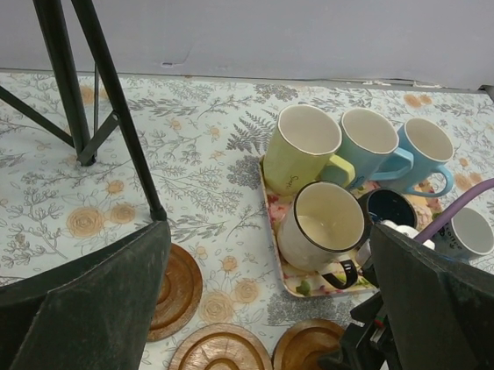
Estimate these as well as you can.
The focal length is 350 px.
How far sideways must you move the gripper to be aligned with the floral tray at <301, 283>?
a: 35 millimetres to the right
b: 35 millimetres to the left
Answer:
a
The gripper must shift which way to line up with the coaster at <221, 361>, left or right?
a: right
b: left
Answer:
b
In the approach direction, what's the distance between the fingertips and the coaster at <221, 361>?
a: 19 millimetres
b: 41 millimetres
c: 9 millimetres
Answer:
c
If we only count the gripper's forward direction, how far is the floral tray at <301, 283> from the fingertips?
a: 26 millimetres
b: 52 millimetres
c: 207 millimetres
d: 104 millimetres
Answer:
d
